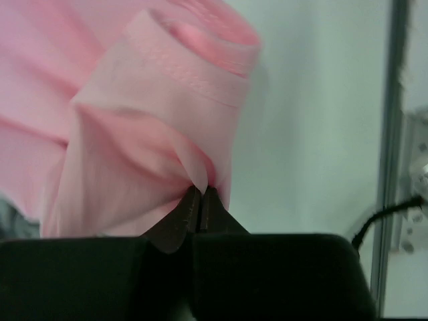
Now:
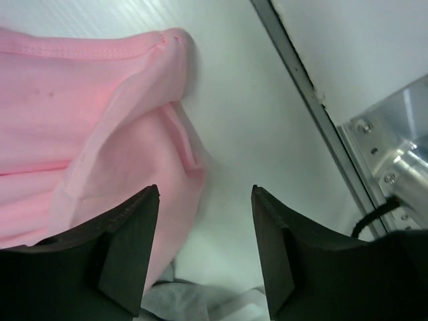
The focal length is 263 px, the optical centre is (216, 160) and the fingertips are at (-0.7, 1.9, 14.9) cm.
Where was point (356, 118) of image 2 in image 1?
[424, 112]
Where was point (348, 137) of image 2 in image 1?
[405, 127]
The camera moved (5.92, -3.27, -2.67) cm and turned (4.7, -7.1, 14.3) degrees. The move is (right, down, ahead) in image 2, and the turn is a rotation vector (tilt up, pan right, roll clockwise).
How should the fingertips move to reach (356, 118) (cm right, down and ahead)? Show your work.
In image 1: (424, 112)
Lens distortion: small
With the camera's turn undone = (424, 112) rotated by (-4.7, 7.1, -14.3) degrees = (459, 71)
Parallax in x = 459 - 356 = 103 px
Pixels from centre = 459 - 216 = 243 px
Depth = (focal length × move right - pixels from centre × move ahead) / parallax = (263 × 5.92 - 243 × (-2.67)) / 103 = (1556.96 - (-648.81)) / 103 = 2205.77 / 103 = 21.4 cm
Right of the camera ≈ 11.5 cm
Down from the camera ≈ -3.5 cm
Offset = (right, down, depth) - fingertips = (11.5, -3.5, 21.4) - (-0.7, 1.9, 14.9) = (12.2, -5.4, 6.5) cm
Would the fingertips close on that exact spot? no
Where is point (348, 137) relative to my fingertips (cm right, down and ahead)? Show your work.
In image 1: (405, 127)
Lens distortion: small
With the camera's turn undone = (405, 127) rotated by (-4.7, 7.1, -14.3) degrees = (443, 93)
Parallax in x = 443 - 348 = 95 px
Pixels from centre = 443 - 216 = 227 px
Depth = (focal length × move right - pixels from centre × move ahead) / parallax = (263 × 5.92 - 227 × (-2.67)) / 95 = (1556.96 - (-606.09)) / 95 = 2163.05 / 95 = 22.8 cm
Right of the camera = (x - centre x) × depth / focal length = (348 - 216) × 22.8 / 263 = 11.4 cm
Down from the camera = (y - centre y) × depth / focal length = (137 - 160) × 22.8 / 263 = -2.0 cm
Offset = (right, down, depth) - fingertips = (11.4, -2.0, 22.8) - (-0.7, 1.9, 14.9) = (12.1, -3.9, 7.9) cm
Would the fingertips close on that exact spot? no
